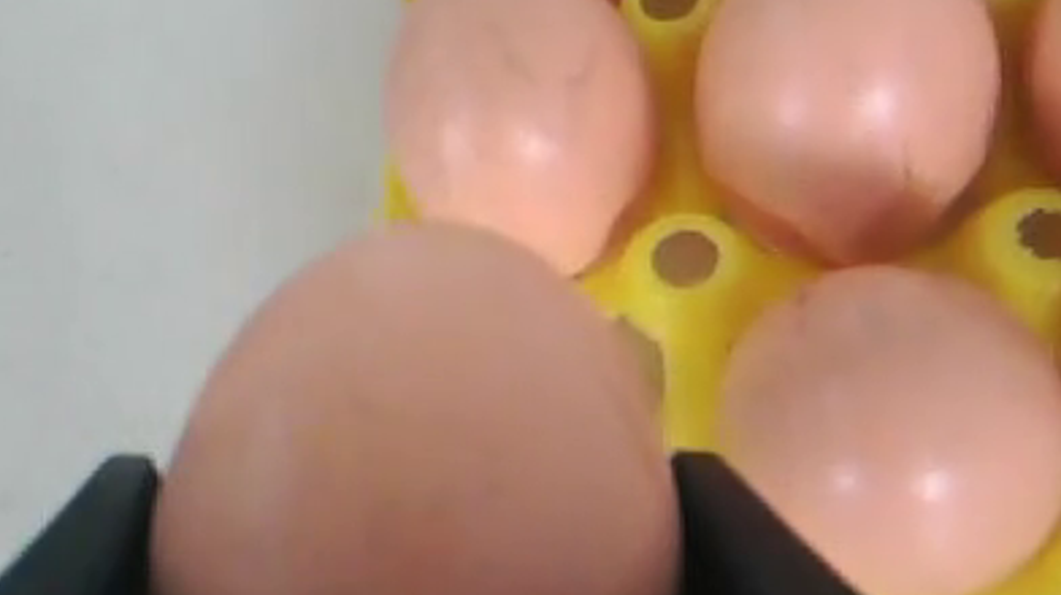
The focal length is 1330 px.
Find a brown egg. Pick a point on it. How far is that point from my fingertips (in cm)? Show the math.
Where the fingertips would meet: at (412, 549), depth ~ 12.0 cm
Brown egg: at (418, 520), depth ~ 9.2 cm
Ahead = object depth - fingertip depth = 9.2 - 12.0 = -2.8 cm
Right of the fingertips ~ 0.1 cm
Down from the fingertips ~ -0.9 cm
Distance = sqrt(ahead**2 + right**2 + down**2) = sqrt((-2.8)**2 + 0.1**2 + (-0.9)**2) = 2.9 cm
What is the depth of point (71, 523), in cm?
10.2
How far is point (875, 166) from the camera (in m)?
0.182
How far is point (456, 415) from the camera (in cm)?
9.6
